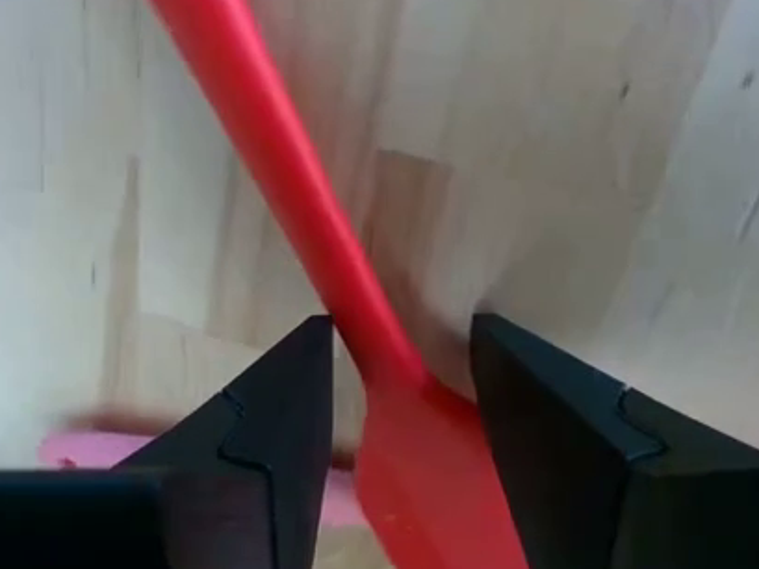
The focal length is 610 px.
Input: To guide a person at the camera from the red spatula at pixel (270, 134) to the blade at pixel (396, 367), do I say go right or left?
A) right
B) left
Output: A)
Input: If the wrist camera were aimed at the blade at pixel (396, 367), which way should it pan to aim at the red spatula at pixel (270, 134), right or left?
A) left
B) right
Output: A)
